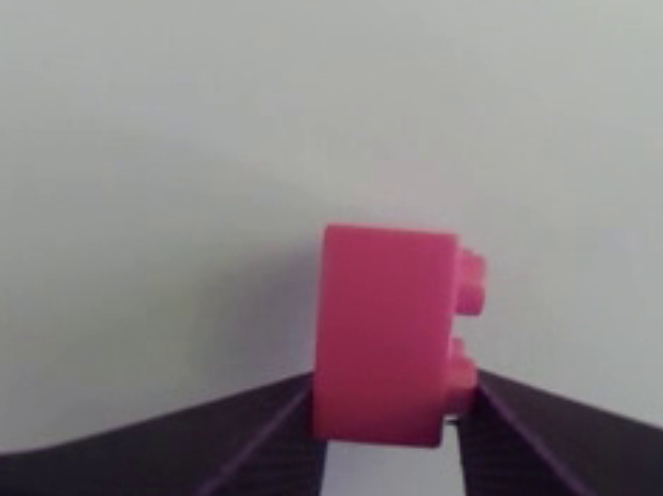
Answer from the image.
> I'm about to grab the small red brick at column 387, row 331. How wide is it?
about 2.2 cm
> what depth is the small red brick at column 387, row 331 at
about 9.8 cm
